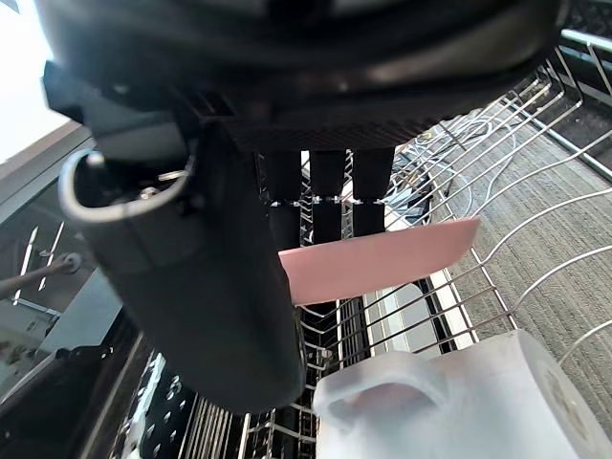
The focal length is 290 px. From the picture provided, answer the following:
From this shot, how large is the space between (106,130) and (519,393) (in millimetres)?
158

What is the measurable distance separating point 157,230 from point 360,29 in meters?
0.043

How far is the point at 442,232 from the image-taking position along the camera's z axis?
113 millimetres

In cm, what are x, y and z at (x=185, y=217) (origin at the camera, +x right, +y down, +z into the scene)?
(-2.0, -0.2, 4.7)

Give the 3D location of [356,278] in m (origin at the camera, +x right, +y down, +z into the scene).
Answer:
(0.018, 0.018, 0.110)

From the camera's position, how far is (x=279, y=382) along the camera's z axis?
0.248ft

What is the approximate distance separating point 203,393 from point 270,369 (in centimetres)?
1.7

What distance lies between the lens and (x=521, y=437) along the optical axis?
0.103 m

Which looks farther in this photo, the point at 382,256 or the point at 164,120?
the point at 382,256

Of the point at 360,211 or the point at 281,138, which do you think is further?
the point at 360,211

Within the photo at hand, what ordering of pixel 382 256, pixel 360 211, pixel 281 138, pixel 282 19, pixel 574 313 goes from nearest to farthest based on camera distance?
pixel 282 19, pixel 281 138, pixel 382 256, pixel 360 211, pixel 574 313

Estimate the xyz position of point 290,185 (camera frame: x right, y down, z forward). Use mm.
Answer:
(-8, -21, 129)

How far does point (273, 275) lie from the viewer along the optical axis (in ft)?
0.215

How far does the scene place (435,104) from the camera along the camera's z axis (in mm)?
57

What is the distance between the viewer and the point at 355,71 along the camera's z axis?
47mm

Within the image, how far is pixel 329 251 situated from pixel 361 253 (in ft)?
0.044

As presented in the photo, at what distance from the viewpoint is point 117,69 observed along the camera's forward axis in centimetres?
4.3

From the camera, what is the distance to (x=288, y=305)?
7.3cm

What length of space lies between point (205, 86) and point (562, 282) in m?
0.762

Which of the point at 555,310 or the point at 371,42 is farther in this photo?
the point at 555,310

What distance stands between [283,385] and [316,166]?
9.0 centimetres

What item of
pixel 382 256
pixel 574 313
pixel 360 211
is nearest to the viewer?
pixel 382 256

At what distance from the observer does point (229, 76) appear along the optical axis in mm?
45
